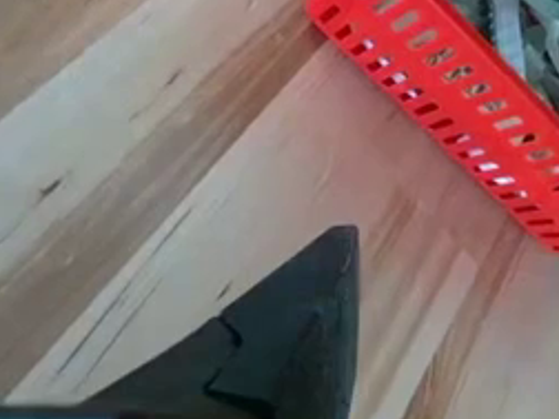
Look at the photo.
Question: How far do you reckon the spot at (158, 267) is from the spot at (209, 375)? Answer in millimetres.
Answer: 125 millimeters

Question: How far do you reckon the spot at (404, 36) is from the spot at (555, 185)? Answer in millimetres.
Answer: 65 millimeters

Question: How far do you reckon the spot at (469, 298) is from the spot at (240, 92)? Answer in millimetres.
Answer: 98 millimeters

